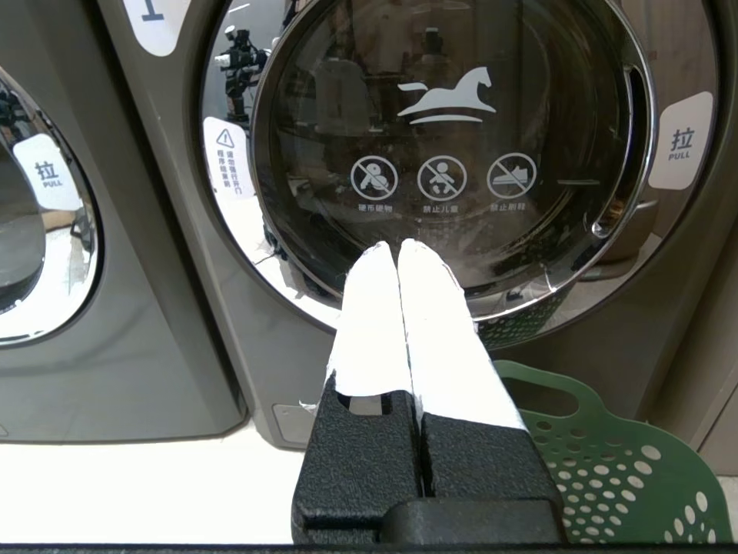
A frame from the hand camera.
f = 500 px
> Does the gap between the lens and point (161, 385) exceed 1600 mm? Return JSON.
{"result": false}
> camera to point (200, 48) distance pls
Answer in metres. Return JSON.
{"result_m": 0.480}
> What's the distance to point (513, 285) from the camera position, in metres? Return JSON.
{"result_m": 0.624}
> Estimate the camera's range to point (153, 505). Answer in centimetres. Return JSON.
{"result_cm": 85.9}
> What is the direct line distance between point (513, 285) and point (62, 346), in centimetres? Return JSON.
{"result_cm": 68.8}
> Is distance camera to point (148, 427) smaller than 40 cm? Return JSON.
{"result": false}
